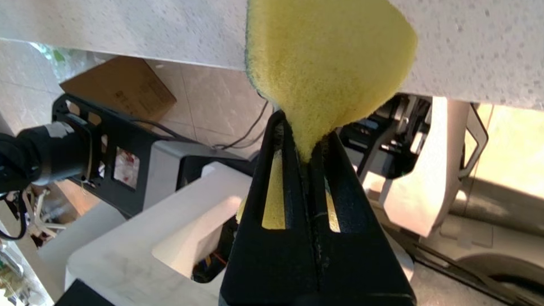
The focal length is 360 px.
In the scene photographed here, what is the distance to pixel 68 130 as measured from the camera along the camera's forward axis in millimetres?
536

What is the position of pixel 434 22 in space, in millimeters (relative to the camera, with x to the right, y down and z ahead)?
(112, -90, 248)

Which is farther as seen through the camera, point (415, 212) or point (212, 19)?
point (415, 212)

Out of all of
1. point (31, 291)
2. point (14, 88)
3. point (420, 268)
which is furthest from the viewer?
point (14, 88)

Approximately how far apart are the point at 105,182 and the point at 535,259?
121.1 cm

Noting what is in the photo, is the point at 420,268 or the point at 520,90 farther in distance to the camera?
the point at 420,268

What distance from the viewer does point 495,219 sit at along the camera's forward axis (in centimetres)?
122.4

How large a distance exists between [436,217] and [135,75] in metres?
1.348

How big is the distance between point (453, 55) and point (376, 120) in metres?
0.795

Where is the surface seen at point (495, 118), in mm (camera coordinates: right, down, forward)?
(666, -104, 1083)

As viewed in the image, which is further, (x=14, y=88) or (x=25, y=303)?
(x=14, y=88)

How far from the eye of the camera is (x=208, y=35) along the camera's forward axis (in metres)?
0.347

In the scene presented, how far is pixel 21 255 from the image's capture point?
1.243m

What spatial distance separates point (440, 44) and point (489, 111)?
0.979 m

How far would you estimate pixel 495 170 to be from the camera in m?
1.152

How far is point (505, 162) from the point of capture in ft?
3.700

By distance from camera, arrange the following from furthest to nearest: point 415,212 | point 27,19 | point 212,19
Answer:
point 415,212, point 27,19, point 212,19

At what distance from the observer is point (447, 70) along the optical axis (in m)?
0.262

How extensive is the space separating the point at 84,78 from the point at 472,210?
153.9cm

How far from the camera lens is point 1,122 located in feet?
8.995

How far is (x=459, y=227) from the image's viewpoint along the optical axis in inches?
48.07

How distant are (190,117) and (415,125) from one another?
41.98 inches

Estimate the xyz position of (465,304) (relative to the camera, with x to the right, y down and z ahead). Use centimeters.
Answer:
(20.0, 15.7, 38.5)
